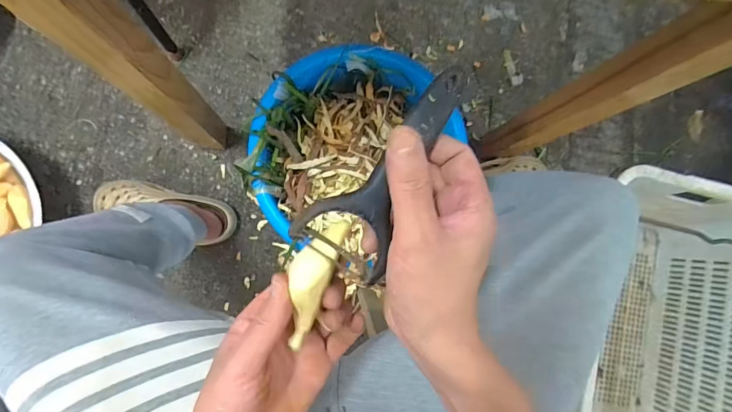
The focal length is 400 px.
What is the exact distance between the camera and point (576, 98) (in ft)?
1.999

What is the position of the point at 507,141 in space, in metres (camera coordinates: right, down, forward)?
(0.297, -0.135, 0.839)

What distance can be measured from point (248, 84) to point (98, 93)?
0.330 metres

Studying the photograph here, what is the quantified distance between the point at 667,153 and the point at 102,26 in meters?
1.259

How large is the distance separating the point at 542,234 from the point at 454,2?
0.797 m

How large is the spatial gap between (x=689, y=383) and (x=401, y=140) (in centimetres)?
106.0

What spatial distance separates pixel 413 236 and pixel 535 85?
0.935 meters

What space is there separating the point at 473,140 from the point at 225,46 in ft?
2.069

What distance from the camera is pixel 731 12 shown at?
383mm

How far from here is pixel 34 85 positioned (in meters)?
0.882

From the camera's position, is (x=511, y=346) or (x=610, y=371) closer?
(x=511, y=346)

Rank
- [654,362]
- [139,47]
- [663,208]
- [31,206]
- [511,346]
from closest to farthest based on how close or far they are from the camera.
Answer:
[511,346]
[139,47]
[31,206]
[663,208]
[654,362]

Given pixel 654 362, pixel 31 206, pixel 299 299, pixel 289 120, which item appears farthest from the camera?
pixel 654 362

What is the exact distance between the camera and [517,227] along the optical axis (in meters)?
0.457

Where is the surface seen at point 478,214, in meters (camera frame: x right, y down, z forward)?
(0.066, 0.005, 0.234)

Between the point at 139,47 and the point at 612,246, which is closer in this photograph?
the point at 612,246

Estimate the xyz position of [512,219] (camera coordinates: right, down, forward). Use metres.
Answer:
(0.176, 0.016, 0.481)

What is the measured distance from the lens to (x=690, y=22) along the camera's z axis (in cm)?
42.7

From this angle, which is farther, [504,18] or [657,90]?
[504,18]

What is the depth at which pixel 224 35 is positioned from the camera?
0.939 metres

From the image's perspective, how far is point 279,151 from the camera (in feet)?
2.158

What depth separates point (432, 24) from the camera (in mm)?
1002

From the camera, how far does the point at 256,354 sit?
250mm
